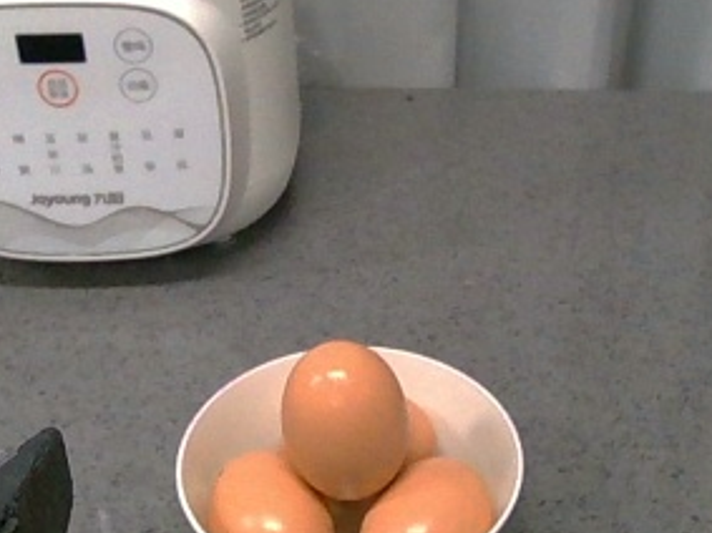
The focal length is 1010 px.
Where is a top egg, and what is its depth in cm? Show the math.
Location: (345, 426)
Endpoints: (344, 340), (344, 499)
Size in the image = 499 - 340 = 159 px
Physical size ≈ 5.2 cm
Distance from the camera = focal length · physical size / size in the image = 1010 · 5.2 / 159 = 33.0 cm
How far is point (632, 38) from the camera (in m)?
0.764
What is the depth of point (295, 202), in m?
0.595
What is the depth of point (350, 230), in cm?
56.6
